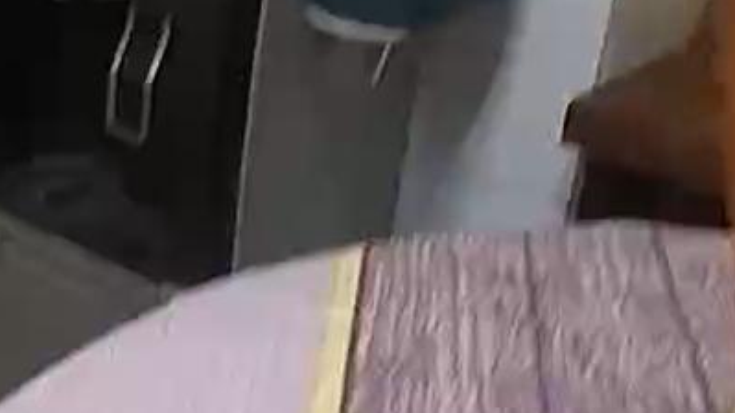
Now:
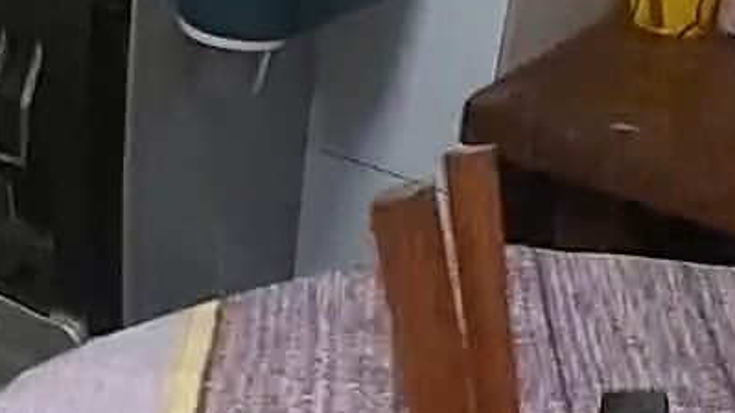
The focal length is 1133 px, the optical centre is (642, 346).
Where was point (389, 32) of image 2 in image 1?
[494, 41]
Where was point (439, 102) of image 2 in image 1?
[540, 107]
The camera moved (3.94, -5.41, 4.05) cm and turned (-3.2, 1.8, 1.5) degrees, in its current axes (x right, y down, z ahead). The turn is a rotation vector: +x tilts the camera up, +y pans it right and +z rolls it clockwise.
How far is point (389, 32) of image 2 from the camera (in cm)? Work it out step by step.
Match in image 1: (494, 41)
Lens distortion: too large to triangulate
Estimated depth ≈ 85.5 cm
